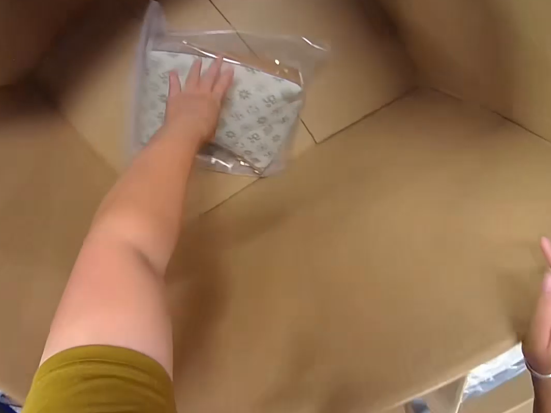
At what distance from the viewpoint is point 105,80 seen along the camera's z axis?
0.646 m

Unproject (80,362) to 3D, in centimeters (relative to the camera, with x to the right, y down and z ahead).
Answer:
(-10.7, 8.3, 13.5)

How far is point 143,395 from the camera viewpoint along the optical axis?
0.136 metres

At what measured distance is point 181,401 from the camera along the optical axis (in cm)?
33.8

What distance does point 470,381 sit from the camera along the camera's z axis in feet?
1.847

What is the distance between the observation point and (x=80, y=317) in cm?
16.7

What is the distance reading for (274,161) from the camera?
29.15 inches

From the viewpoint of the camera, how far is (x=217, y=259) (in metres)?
0.540

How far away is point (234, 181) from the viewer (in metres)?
0.735

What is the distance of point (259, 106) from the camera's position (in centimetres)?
55.1
